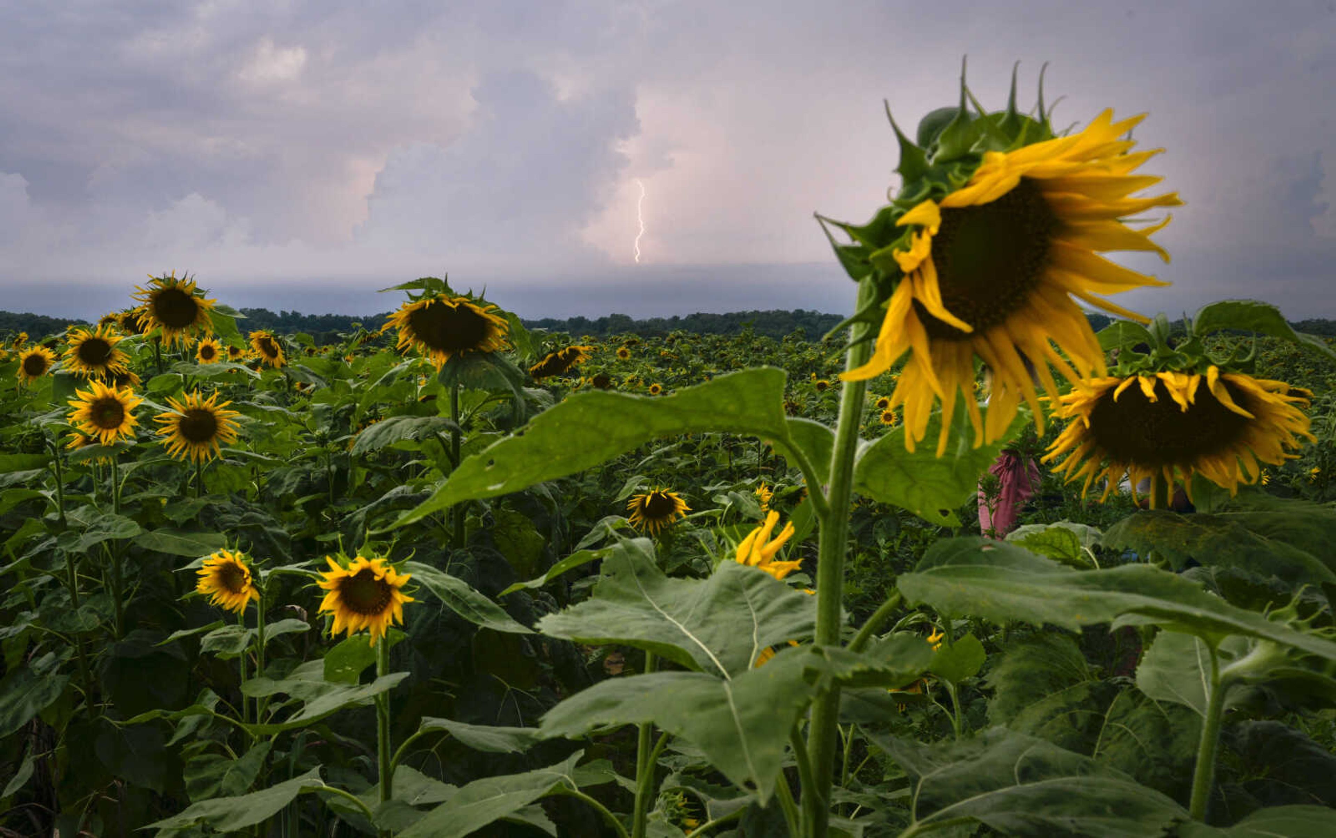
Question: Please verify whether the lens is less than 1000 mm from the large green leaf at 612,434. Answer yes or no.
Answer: yes

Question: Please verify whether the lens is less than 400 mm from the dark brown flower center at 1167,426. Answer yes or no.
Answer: no

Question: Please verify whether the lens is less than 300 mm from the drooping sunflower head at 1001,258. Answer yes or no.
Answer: no

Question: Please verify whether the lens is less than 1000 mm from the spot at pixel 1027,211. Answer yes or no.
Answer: yes

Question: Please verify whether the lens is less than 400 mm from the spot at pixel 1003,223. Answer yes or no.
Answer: no

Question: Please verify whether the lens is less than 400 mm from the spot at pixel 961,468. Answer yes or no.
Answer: no

